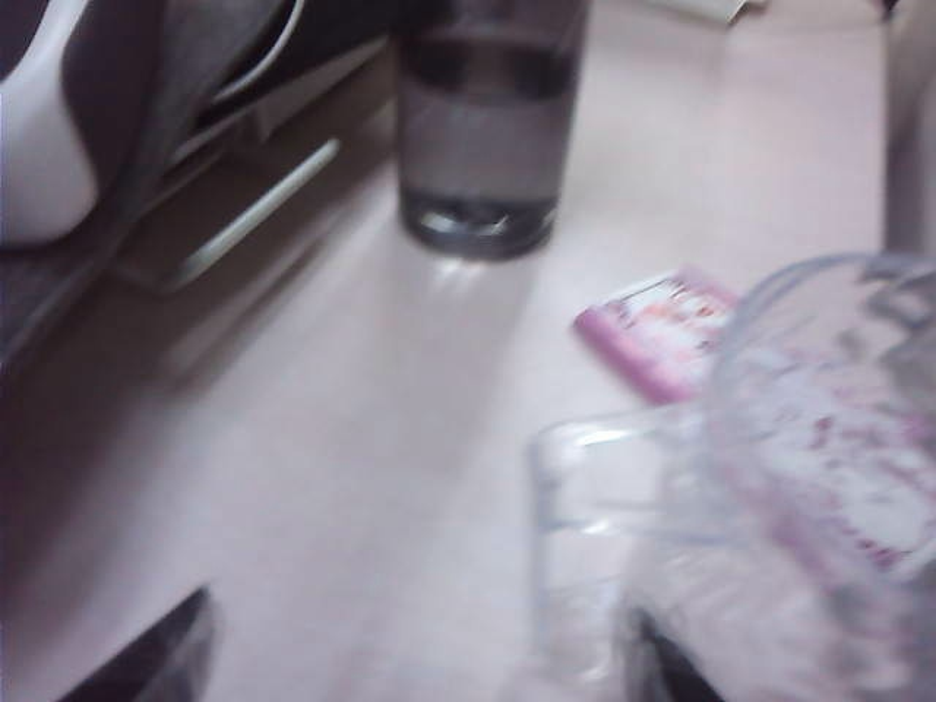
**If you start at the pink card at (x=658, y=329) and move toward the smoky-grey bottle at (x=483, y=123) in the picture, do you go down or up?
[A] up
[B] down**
A

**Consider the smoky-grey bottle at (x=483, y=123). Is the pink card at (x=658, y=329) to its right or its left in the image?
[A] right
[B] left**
A

